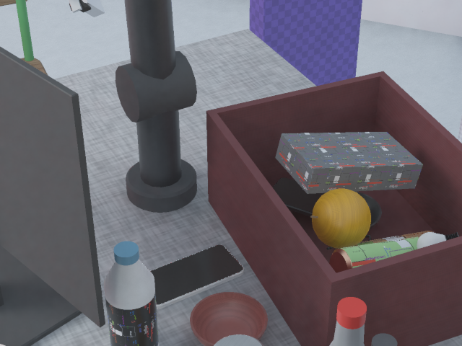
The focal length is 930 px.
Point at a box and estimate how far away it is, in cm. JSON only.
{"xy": [347, 161], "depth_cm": 125.6}
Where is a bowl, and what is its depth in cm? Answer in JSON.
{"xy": [227, 317], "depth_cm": 125.7}
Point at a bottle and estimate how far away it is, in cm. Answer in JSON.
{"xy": [131, 299], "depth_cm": 112.1}
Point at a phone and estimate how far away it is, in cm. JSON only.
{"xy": [194, 274], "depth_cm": 132.1}
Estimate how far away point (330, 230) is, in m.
1.208
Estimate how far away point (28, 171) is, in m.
1.030
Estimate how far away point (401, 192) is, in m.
1.473
